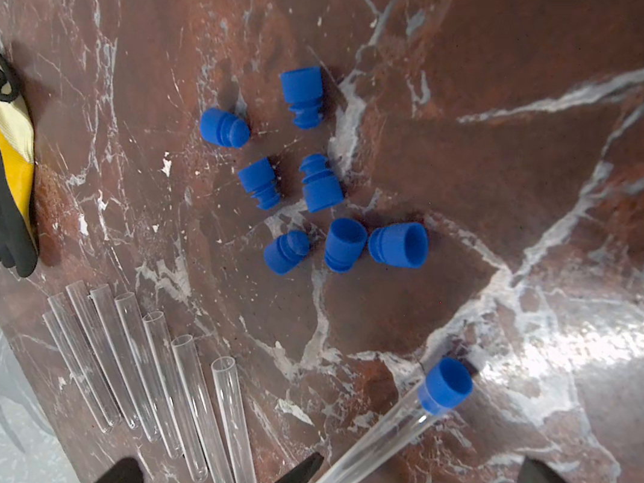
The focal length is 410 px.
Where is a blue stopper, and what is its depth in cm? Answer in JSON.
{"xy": [398, 243], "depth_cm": 14.6}
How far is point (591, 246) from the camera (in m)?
0.123
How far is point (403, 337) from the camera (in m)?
0.178
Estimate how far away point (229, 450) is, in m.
0.315
